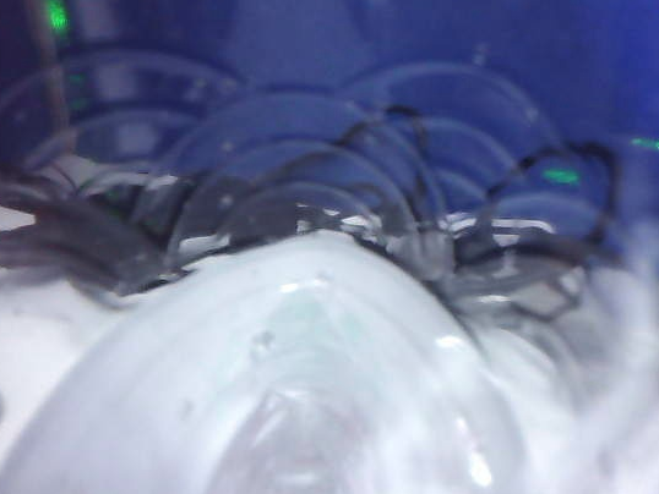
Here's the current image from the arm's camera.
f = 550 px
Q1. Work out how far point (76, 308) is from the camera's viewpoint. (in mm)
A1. 253mm.

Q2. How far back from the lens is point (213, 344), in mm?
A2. 228mm.

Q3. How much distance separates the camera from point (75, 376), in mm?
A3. 219mm.

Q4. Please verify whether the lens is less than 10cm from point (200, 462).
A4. No.

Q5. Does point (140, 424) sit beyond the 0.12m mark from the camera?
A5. Yes.

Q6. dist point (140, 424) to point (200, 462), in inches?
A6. 1.0in.

